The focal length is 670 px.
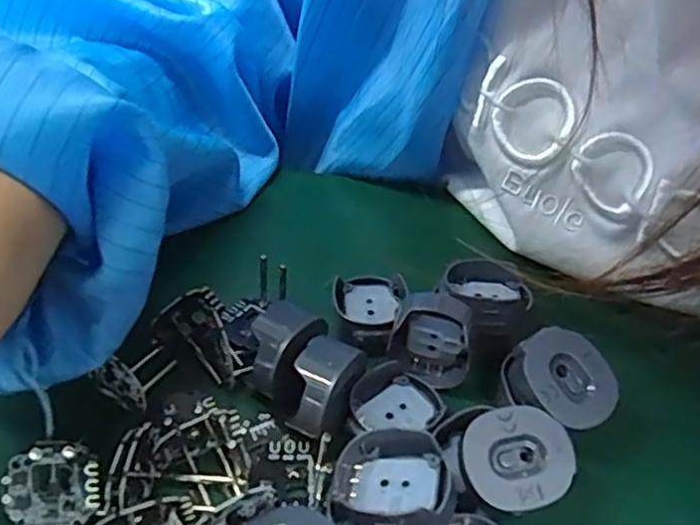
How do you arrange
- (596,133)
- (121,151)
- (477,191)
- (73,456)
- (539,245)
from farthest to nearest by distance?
1. (477,191)
2. (539,245)
3. (596,133)
4. (73,456)
5. (121,151)

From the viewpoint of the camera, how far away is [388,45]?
24.0 centimetres

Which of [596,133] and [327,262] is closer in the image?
[596,133]

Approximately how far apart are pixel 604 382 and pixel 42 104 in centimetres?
15.6

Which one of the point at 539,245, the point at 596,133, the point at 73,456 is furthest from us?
the point at 539,245

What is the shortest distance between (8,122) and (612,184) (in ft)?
0.539

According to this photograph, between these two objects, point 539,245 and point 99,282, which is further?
point 539,245

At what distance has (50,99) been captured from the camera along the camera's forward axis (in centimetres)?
13.8

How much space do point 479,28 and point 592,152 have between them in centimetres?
5.3

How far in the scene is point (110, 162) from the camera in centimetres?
15.4

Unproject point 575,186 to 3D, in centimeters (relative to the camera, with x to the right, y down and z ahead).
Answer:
(7.4, -2.5, 21.9)

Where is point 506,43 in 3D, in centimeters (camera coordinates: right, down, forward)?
(4.9, -6.9, 21.1)

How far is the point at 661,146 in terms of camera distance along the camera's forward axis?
0.188 meters

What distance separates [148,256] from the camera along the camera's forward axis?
163 mm

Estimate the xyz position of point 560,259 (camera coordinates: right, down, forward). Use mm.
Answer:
(72, -1, 231)

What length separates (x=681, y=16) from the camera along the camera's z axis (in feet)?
0.536

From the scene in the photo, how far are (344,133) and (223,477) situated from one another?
14.5 centimetres

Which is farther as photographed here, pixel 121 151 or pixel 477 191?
pixel 477 191

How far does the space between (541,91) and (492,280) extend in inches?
2.47

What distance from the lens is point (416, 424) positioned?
0.193m

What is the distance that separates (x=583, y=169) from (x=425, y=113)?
0.059 meters

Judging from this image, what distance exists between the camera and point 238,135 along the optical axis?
0.272 meters

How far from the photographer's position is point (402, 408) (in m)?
0.196
